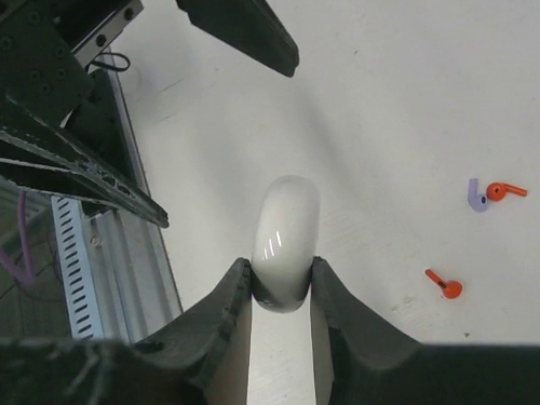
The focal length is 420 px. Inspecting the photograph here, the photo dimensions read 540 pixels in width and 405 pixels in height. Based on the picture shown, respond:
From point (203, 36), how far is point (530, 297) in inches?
17.99

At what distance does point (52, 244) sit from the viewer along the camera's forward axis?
541mm

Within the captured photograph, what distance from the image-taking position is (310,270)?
136mm

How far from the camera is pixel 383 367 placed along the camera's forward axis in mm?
43

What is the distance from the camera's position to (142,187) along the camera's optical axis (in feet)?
1.60

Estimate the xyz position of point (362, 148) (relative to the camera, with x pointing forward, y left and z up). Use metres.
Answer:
(0.416, -0.092, 0.053)

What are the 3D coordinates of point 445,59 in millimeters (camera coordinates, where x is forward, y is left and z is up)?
(420, -177, 144)

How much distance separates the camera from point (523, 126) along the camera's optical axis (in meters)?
0.37

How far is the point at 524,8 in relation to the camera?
0.41 metres

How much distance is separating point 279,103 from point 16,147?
330mm

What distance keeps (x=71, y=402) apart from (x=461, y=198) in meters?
0.39

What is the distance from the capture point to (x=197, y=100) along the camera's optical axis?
0.50 meters

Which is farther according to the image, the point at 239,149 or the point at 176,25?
the point at 176,25

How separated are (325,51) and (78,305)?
1.278ft

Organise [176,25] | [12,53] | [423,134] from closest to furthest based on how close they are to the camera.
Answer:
[12,53] → [423,134] → [176,25]

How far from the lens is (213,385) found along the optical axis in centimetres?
6.3

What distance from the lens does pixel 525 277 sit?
0.33 metres

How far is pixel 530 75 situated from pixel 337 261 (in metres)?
0.25

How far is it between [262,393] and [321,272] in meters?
0.29

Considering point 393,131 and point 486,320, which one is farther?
point 393,131

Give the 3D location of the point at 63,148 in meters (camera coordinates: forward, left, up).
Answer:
(0.149, 0.072, 0.019)

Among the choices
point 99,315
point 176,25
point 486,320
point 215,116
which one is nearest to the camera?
point 486,320

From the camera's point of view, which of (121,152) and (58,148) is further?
(121,152)
